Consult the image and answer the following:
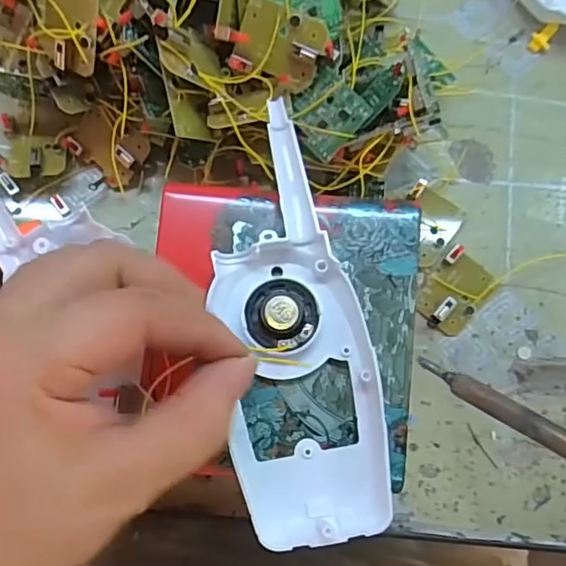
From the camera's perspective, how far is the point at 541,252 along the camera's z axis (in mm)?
327

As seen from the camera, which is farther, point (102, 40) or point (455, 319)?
point (455, 319)

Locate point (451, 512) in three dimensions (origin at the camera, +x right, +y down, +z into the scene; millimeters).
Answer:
(91, 126, 294)

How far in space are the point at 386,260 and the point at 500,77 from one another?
18.8cm

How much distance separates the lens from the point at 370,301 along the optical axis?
22.4cm

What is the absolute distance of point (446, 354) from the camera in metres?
0.314

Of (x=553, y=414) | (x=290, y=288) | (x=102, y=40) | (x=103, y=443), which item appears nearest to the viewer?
(x=103, y=443)

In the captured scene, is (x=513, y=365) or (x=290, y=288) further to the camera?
(x=513, y=365)

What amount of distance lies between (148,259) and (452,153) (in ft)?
0.755

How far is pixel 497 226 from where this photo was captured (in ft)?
1.093

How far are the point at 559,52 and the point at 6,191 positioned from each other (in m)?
0.333

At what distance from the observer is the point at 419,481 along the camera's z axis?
299mm

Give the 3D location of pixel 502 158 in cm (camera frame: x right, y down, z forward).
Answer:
(12.7, -7.0, 34.2)

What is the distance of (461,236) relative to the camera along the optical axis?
329 mm

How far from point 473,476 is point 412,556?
0.462ft

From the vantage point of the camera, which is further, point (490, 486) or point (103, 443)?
point (490, 486)

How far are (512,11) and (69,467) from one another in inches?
14.28

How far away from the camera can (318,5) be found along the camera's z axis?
298 millimetres

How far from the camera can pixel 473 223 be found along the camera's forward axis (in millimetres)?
332

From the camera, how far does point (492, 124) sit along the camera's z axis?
0.346 metres

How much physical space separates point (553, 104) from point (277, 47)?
0.172 meters

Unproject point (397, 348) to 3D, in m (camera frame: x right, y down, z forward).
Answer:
(0.045, 0.027, 0.220)

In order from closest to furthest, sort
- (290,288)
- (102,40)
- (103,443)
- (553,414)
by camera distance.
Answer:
1. (103,443)
2. (290,288)
3. (102,40)
4. (553,414)
